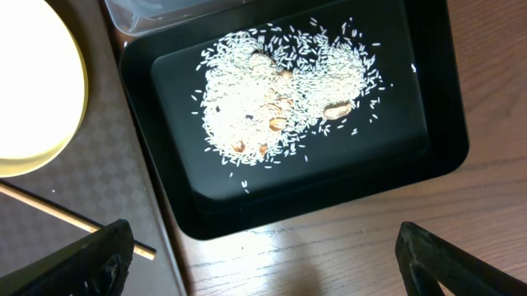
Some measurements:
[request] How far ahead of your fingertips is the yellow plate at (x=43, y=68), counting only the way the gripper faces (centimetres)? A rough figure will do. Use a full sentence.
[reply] Projected onto the approach axis, the distance from the fingertips to the yellow plate at (x=43, y=68) comes to 19 cm.
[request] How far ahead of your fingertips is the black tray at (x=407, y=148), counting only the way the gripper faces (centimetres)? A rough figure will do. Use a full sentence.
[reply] Projected onto the approach axis, the distance from the fingertips to the black tray at (x=407, y=148) comes to 18 cm.
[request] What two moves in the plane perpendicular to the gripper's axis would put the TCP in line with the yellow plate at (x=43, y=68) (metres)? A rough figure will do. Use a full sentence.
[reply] It's 0.21 m left and 0.03 m up in the gripper's frame.
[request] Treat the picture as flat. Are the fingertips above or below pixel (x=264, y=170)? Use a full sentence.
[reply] In the picture, the fingertips are below pixel (x=264, y=170).
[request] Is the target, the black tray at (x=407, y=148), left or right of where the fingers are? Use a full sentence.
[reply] Measured against the claw, the black tray at (x=407, y=148) lies right.
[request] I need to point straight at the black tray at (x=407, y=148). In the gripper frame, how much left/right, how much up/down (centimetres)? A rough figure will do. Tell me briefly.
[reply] Move 15 cm right and 4 cm down.
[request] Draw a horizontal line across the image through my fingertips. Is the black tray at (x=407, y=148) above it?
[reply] Yes.
